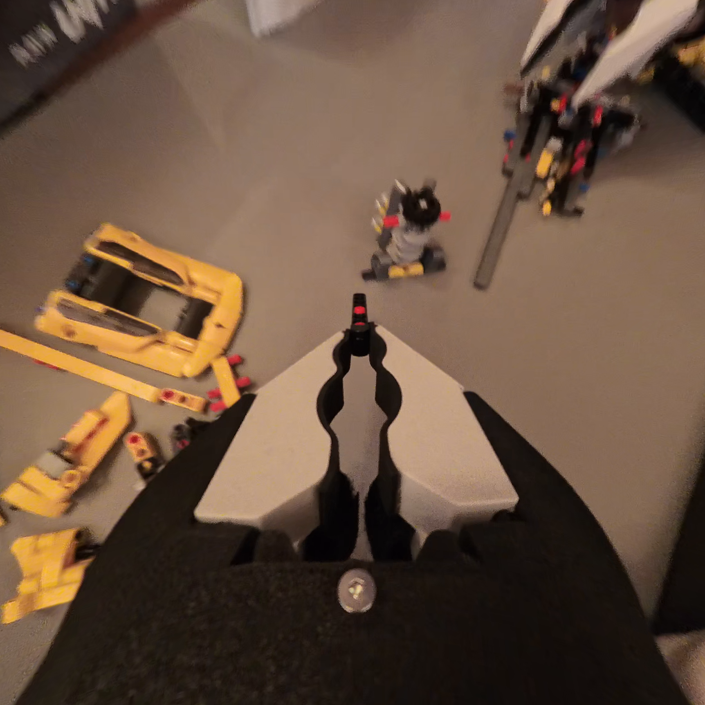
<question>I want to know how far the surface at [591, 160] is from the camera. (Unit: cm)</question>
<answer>25.7 cm</answer>
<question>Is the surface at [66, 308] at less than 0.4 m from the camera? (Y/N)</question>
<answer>Y</answer>
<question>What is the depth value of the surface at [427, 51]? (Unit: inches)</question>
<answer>11.3 in</answer>
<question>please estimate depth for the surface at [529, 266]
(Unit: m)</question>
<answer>0.238 m</answer>
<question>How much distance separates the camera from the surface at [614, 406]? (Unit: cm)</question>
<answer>21.4 cm</answer>
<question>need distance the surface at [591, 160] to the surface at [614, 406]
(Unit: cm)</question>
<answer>19.3 cm</answer>
